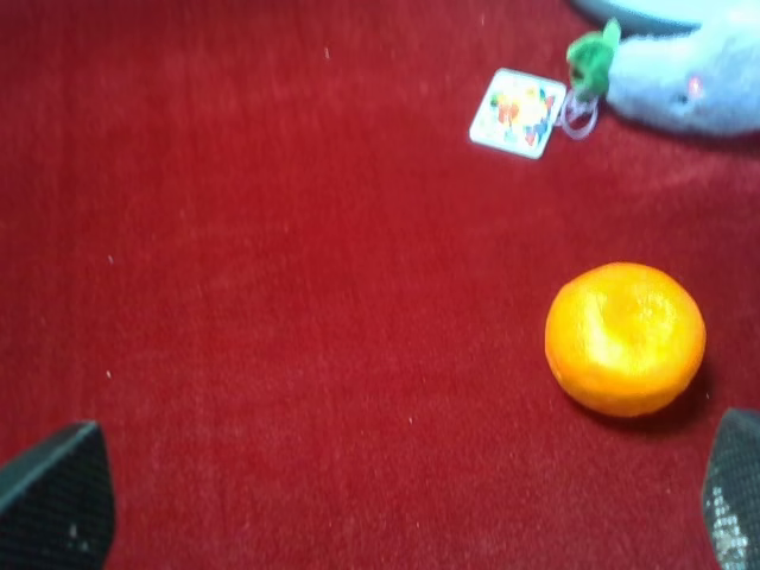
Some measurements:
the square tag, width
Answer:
The true width of the square tag is 5.0 centimetres.
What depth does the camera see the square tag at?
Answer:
The camera sees the square tag at a depth of 47.0 centimetres.
